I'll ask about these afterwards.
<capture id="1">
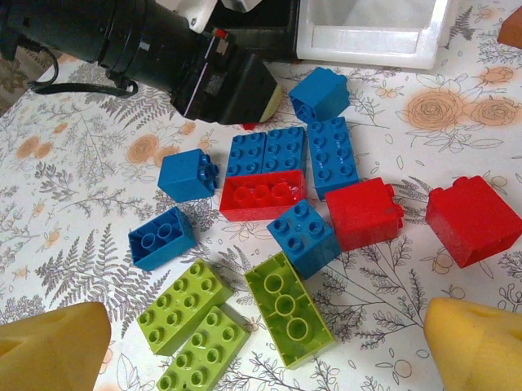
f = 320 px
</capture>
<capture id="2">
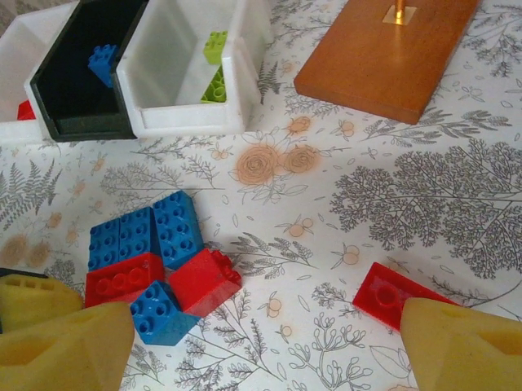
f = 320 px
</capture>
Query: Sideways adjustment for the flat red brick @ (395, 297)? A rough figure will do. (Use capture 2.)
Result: right 8 cm
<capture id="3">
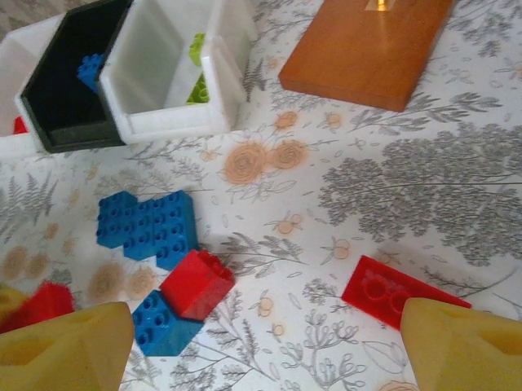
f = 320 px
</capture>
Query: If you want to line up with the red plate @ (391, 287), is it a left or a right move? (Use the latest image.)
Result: right
